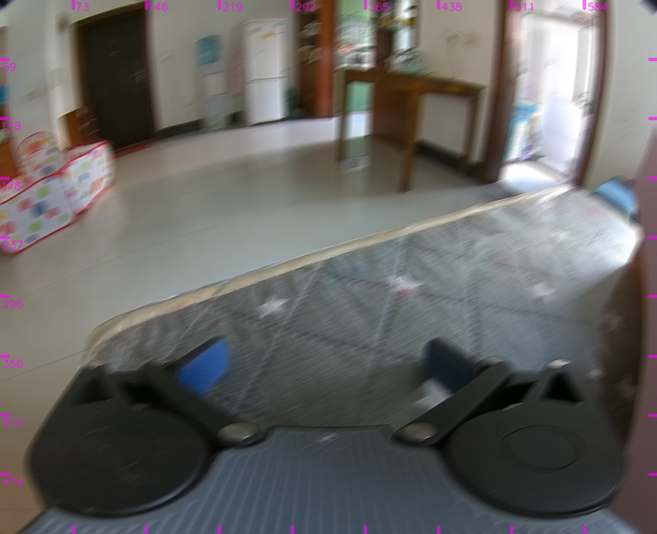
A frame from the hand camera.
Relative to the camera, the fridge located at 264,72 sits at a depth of 3.28 meters.
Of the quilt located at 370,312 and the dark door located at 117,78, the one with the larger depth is the dark door.
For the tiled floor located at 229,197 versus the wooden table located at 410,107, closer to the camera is the wooden table.
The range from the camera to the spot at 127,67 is 2.77 meters.
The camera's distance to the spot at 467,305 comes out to 0.19 meters.
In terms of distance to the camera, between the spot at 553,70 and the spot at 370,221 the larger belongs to the spot at 553,70.
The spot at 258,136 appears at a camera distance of 3.08 meters.
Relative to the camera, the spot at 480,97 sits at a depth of 1.85 meters.
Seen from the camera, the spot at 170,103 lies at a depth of 3.28 meters.
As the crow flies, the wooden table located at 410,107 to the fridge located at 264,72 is 2.68 meters.
